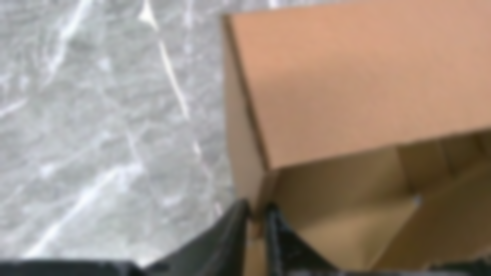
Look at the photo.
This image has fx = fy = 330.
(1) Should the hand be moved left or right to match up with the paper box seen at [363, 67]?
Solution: Right.
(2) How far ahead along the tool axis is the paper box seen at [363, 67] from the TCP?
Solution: Approx. 0.4 inches.
